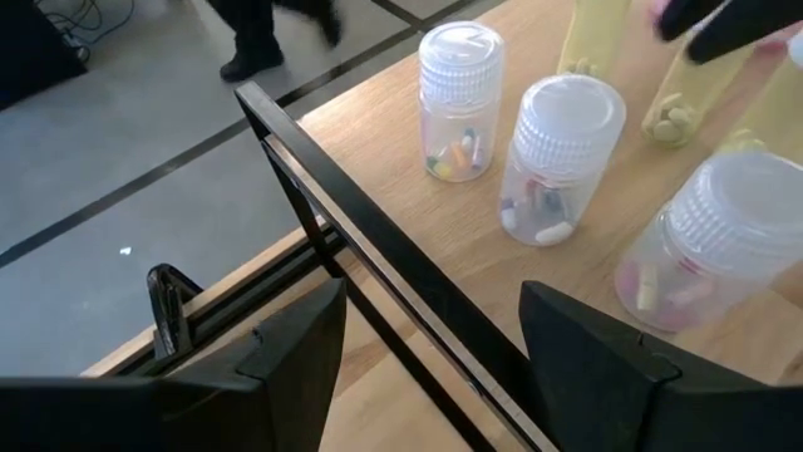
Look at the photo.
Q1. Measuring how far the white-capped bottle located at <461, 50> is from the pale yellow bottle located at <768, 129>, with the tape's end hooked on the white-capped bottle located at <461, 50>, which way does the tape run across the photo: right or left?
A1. Right.

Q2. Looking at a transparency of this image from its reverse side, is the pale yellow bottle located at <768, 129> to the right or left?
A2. Left.

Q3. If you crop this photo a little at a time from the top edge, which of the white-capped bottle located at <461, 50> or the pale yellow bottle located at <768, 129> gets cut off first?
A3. The white-capped bottle.

